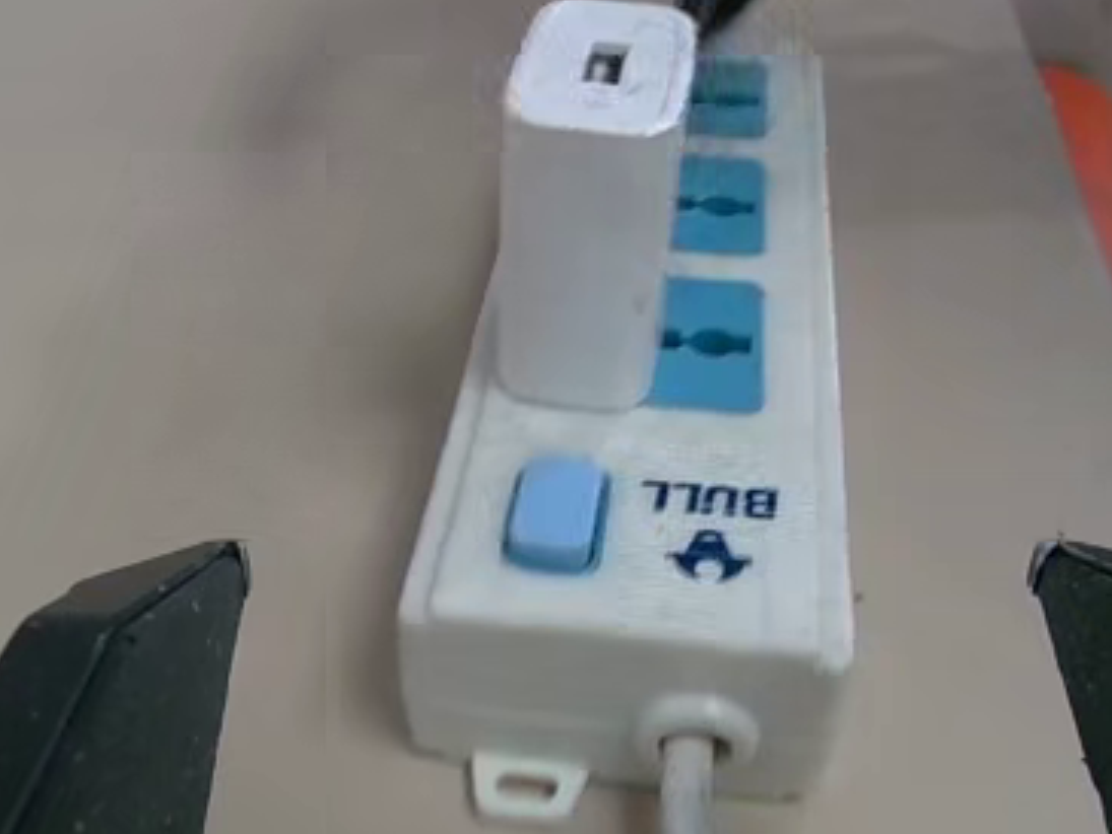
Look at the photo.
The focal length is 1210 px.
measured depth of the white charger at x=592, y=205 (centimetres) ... 15.4
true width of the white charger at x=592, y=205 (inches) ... 0.9
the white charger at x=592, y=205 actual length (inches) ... 2.3
